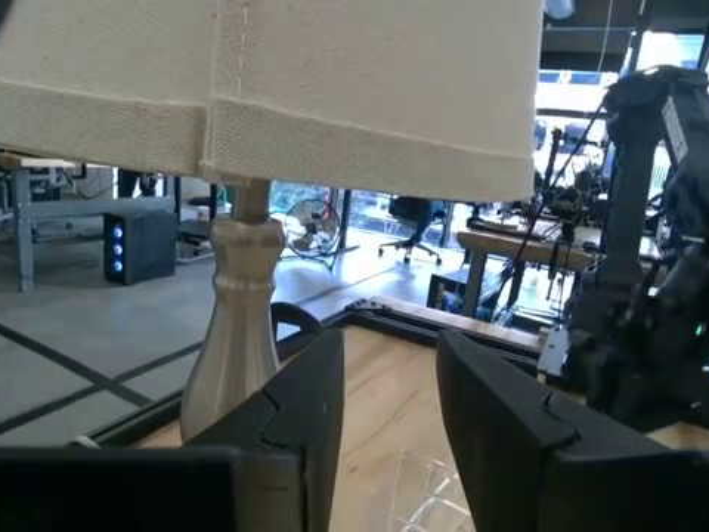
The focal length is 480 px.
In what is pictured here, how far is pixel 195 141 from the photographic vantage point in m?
0.105

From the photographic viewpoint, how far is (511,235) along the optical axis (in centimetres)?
195.5

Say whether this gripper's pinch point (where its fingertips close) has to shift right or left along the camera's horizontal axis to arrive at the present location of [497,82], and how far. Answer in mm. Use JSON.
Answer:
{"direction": "right", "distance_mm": 36}

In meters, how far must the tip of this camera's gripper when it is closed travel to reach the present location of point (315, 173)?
0.046

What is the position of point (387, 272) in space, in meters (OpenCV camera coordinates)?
(0.293, 0.059, 4.277)

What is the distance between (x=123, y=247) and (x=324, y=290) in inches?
57.59

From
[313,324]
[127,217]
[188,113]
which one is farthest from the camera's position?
[127,217]

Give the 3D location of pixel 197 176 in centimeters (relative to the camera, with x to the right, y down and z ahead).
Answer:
(-3.5, -2.0, 10.6)

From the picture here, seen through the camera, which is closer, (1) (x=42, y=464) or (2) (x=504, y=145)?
(1) (x=42, y=464)

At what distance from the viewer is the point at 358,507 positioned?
0.396 meters

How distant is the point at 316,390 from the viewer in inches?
2.93

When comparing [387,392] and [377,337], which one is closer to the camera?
[387,392]

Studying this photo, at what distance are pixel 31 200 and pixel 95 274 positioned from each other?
66.4 cm

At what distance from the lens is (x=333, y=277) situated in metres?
4.005

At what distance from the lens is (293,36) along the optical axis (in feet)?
0.362

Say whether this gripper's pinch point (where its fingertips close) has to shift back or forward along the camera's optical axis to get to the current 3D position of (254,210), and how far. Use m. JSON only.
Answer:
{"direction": "forward", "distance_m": 0.121}

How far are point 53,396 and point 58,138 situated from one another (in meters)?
2.248

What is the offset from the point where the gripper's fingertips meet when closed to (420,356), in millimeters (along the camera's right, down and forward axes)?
(88, 114, 598)

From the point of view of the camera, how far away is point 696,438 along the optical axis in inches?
22.18

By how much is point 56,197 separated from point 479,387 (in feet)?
13.155

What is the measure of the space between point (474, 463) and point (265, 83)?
8.9 centimetres

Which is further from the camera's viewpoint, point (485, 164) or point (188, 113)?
point (485, 164)

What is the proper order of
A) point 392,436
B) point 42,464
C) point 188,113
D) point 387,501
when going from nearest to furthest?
point 42,464 < point 188,113 < point 387,501 < point 392,436

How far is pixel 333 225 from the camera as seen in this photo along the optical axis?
188.32 inches

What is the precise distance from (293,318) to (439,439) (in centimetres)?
30.0

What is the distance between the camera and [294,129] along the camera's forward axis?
11.1 centimetres

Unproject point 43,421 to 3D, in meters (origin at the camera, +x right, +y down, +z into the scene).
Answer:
(-1.181, 0.591, 1.783)
